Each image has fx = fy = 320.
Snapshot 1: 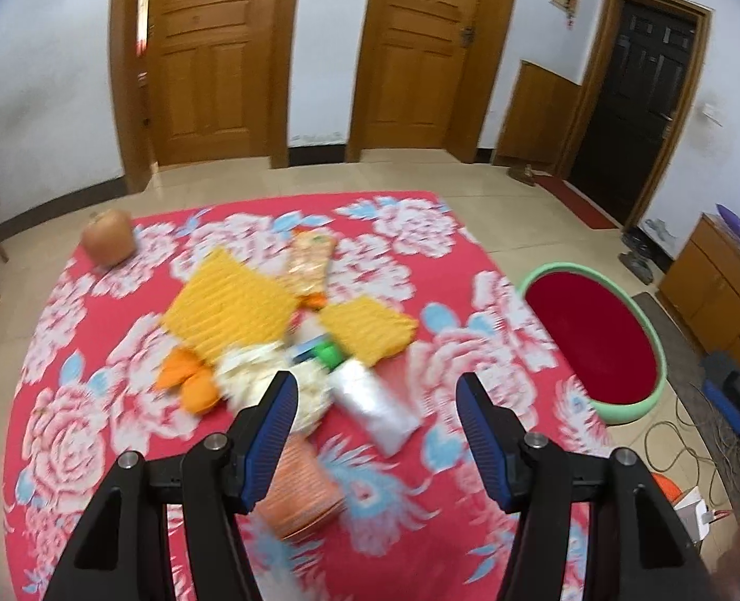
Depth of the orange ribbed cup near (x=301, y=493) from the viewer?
139 mm.
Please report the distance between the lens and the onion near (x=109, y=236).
262 mm.
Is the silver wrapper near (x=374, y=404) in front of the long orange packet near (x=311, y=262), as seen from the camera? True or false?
True.
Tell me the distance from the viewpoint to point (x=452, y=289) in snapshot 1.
328 mm.
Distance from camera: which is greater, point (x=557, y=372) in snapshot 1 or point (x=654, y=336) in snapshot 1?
Point (x=654, y=336) in snapshot 1.
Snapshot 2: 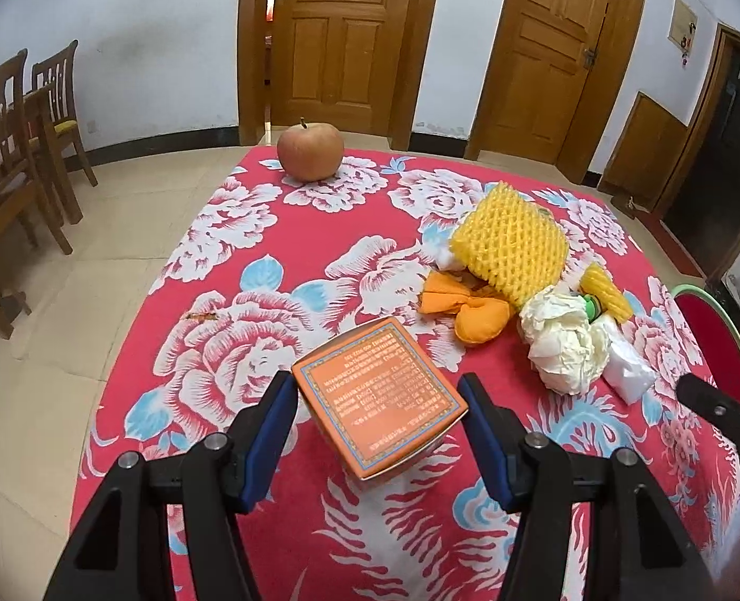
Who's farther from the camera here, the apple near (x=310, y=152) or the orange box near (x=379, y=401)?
The apple.
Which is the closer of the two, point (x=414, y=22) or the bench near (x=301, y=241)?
The bench near (x=301, y=241).
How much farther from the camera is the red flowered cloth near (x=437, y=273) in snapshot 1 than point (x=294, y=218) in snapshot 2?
64 mm.
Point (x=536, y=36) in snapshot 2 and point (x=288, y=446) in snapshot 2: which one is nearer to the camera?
Point (x=288, y=446) in snapshot 2.
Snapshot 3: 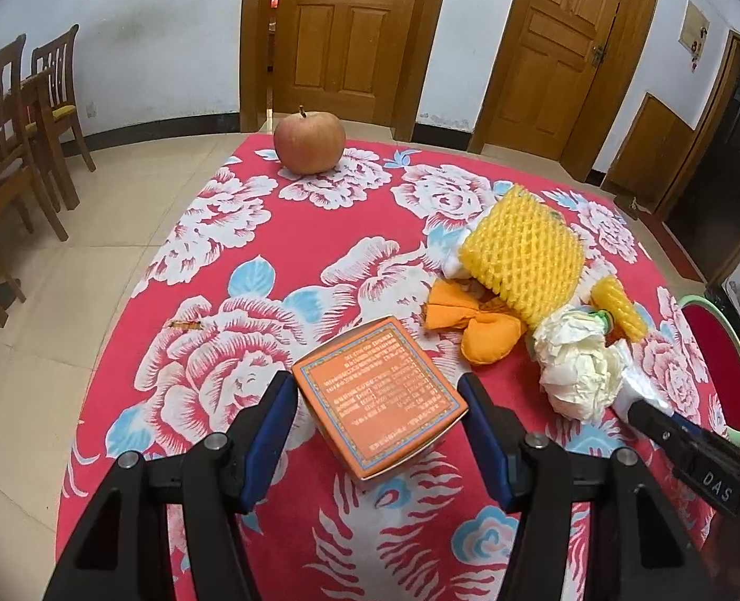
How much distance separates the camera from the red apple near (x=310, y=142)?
264 mm.
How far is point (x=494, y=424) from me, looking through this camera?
85 mm.
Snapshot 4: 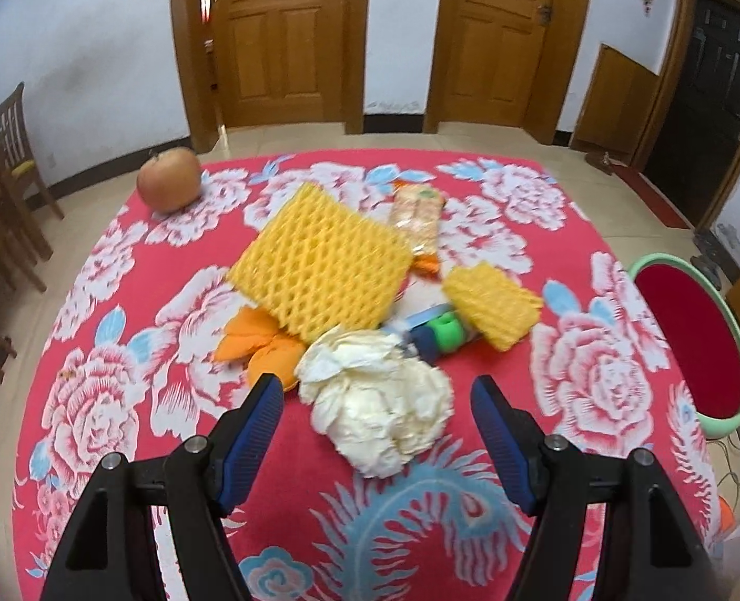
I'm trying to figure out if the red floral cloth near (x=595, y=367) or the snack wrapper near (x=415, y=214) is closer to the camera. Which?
The red floral cloth.
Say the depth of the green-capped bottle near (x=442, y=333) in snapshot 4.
174 mm.
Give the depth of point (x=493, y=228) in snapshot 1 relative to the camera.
1522 mm.
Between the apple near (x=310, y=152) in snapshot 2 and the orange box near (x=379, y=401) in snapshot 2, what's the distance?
266 mm.
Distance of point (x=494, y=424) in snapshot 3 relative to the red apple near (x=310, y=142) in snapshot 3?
268 mm.
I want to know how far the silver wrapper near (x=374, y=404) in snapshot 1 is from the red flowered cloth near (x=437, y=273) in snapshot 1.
187 mm.
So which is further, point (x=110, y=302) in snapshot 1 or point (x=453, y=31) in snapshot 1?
Point (x=453, y=31) in snapshot 1.
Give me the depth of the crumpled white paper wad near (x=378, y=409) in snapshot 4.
122 mm.
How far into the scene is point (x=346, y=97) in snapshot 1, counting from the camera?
1544 mm.
